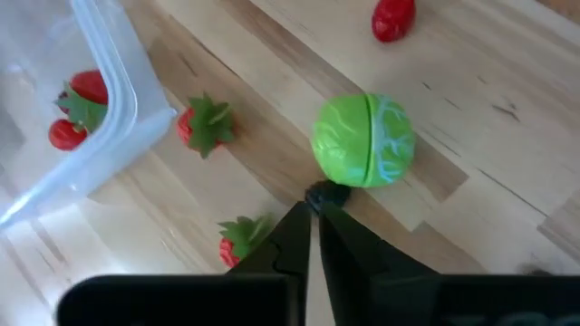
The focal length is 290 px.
the round bright green toy cabbage measured width ... 5.0 centimetres
viewer distance to the round bright green toy cabbage ... 13.7 centimetres
